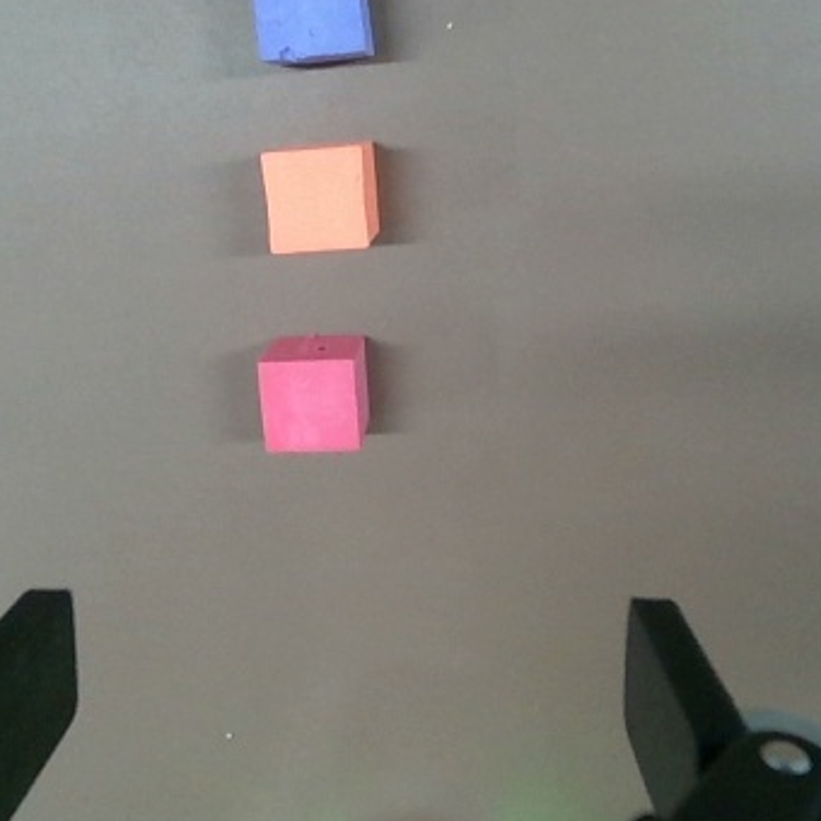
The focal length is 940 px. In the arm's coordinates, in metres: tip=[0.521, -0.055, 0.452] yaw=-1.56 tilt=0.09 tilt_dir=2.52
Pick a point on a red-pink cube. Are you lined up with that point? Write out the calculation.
Red-pink cube: pixel (312, 397)
Going straight down, the gripper lands at: (432, 279)
Gap right in the picture ≈ -0.074 m
Gap up in the picture ≈ -0.064 m
Picture right, in the arm's axes = (cos(yaw), sin(yaw)) = (cos(-1.56), sin(-1.56)) = (0.011, -1.000)
Picture up, in the arm's axes = (-sin(yaw), cos(yaw)) = (1.000, 0.011)
Move = gap right × picture right + gap up × picture up = -0.074 × (0.011, -1.000) + (-0.064) × (1.000, 0.011) = (-0.065, 0.073) m
New position = tip + move = (0.521, -0.055) + (-0.065, 0.073) = (0.456, 0.018) m
Length of the move = √((-0.065)² + 0.073²) = 0.098 m
Lined up (within 0.02 m)? 0.098 ≥ 0.02, so no
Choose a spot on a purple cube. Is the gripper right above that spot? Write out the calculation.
Purple cube: pixel (310, 6)
Going straight down, the gripper lands at: (432, 279)
Gap right in the picture ≈ -0.065 m
Gap up in the picture ≈ 0.168 m
Picture right, in the arm's axes = (cos(yaw), sin(yaw)) = (cos(-1.56), sin(-1.56)) = (0.011, -1.000)
Picture up, in the arm's axes = (-sin(yaw), cos(yaw)) = (1.000, 0.011)
Move = gap right × picture right + gap up × picture up = -0.065 × (0.011, -1.000) + 0.168 × (1.000, 0.011) = (0.167, 0.067) m
New position = tip + move = (0.521, -0.055) + (0.167, 0.067) = (0.688, 0.012) m
Length of the move = √(0.167² + 0.067²) = 0.180 m
Lined up (within 0.02 m)? 0.180 ≥ 0.02, so no
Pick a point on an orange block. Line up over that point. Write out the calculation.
Orange block: pixel (319, 199)
Going straight down, the gripper lands at: (432, 279)
Gap right in the picture ≈ -0.063 m
Gap up in the picture ≈ 0.058 m
Picture right, in the arm's axes = (cos(yaw), sin(yaw)) = (cos(-1.56), sin(-1.56)) = (0.011, -1.000)
Picture up, in the arm's axes = (-sin(yaw), cos(yaw)) = (1.000, 0.011)
Move = gap right × picture right + gap up × picture up = -0.063 × (0.011, -1.000) + 0.058 × (1.000, 0.011) = (0.057, 0.064) m
New position = tip + move = (0.521, -0.055) + (0.057, 0.064) = (0.578, 0.009) m
Length of the move = √(0.057² + 0.064²) = 0.086 m
Already lined up (within 0.02 m)? 0.086 ≥ 0.02, so no
